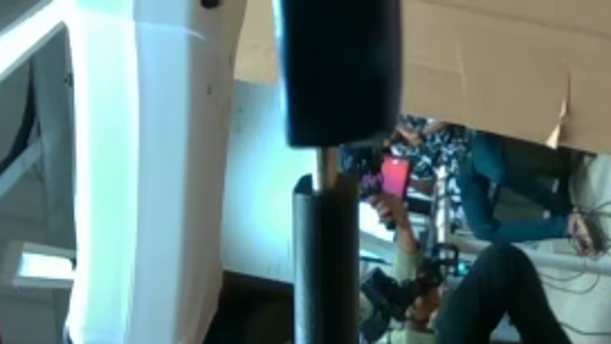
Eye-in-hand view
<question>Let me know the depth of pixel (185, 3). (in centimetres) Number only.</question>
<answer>23.9</answer>
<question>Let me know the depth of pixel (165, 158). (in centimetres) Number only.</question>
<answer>27.3</answer>
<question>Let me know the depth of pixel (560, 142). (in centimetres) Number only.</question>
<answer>86.9</answer>
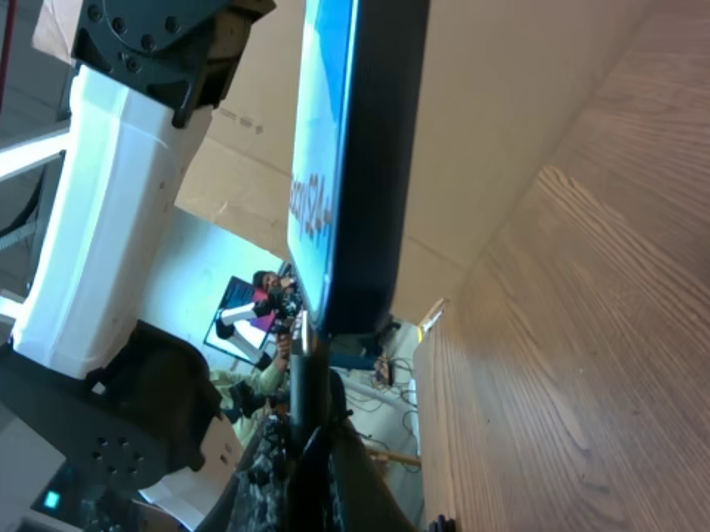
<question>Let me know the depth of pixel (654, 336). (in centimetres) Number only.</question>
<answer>42.0</answer>
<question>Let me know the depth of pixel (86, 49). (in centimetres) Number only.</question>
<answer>21.0</answer>
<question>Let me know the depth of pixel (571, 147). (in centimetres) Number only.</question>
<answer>71.9</answer>
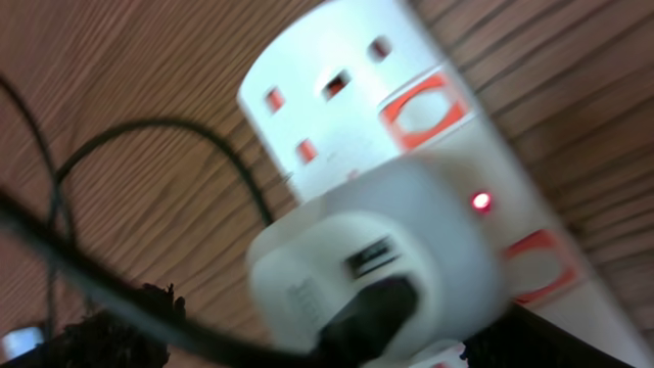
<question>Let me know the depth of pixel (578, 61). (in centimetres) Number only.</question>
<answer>9.9</answer>
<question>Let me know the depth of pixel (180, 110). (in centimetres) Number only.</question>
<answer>17.7</answer>
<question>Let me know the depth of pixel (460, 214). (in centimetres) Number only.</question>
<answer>7.0</answer>
